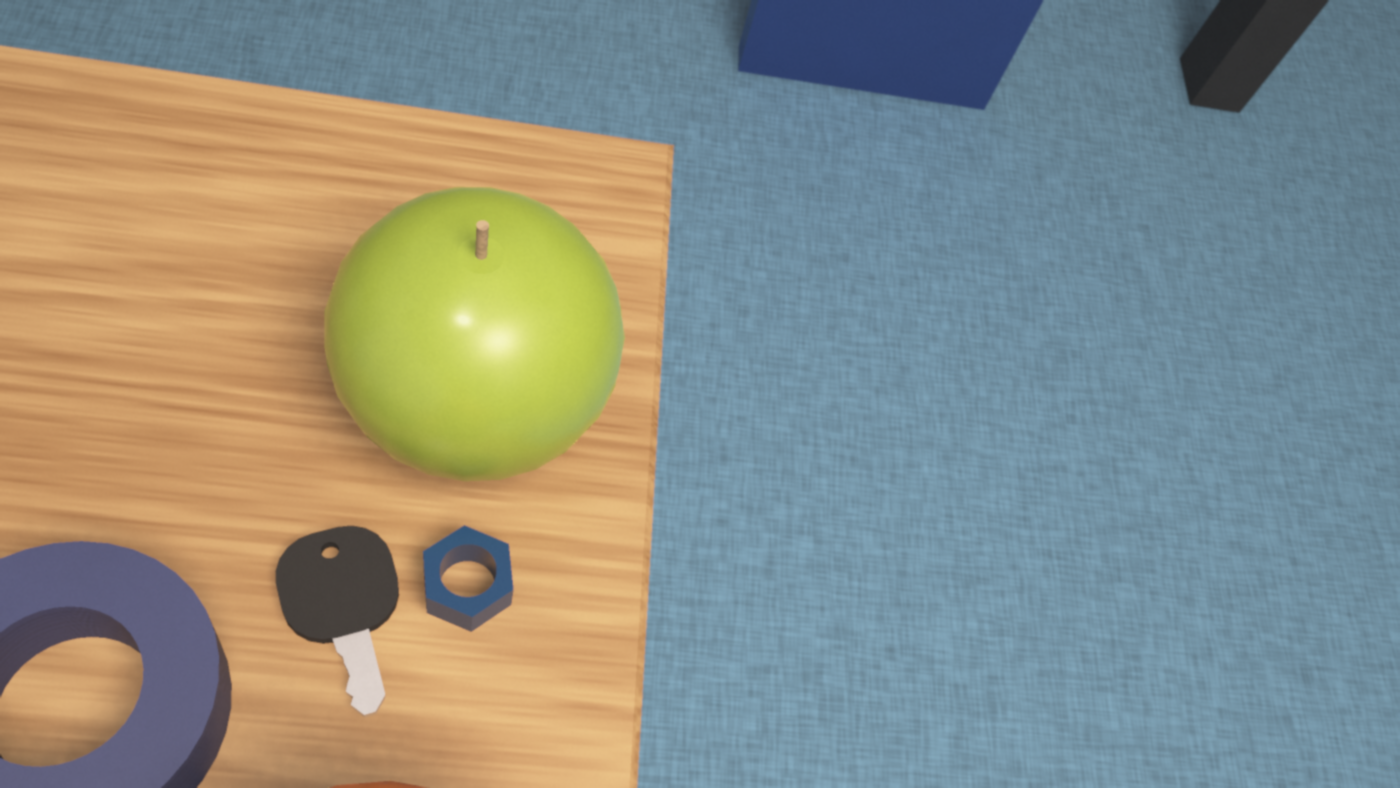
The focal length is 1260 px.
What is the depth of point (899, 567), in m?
1.306
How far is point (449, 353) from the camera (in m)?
0.256
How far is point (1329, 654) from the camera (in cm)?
134.7
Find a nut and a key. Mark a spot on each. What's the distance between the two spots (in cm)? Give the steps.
Nut: pixel (463, 551), depth ≈ 28.8 cm
Key: pixel (341, 601), depth ≈ 28.1 cm
Gap across the image ≈ 2.8 cm
Depth gap = 28.8 - 28.1 = 0.7 cm
Total distance = sqrt(gap across the image^2 + depth gap^2) = sqrt(2.8^2 + 0.7^2) = 2.9 cm
